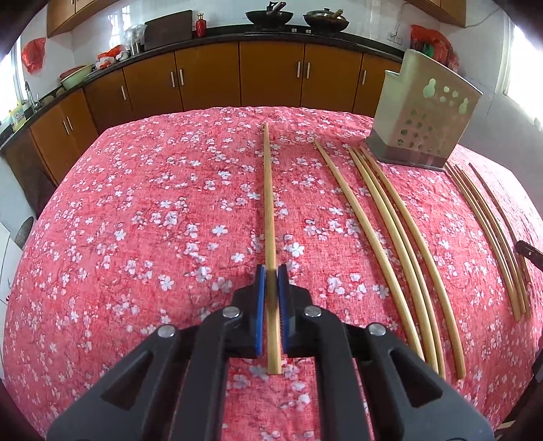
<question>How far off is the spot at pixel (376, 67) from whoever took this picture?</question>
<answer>Estimated at 949 mm.</answer>
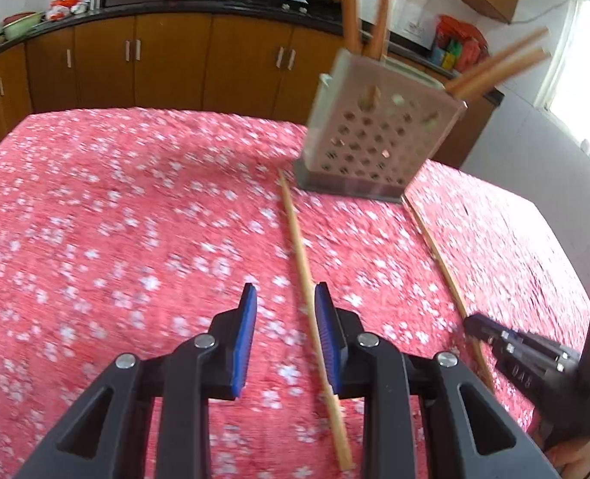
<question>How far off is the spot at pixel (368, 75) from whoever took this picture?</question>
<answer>Estimated at 169 mm.</answer>
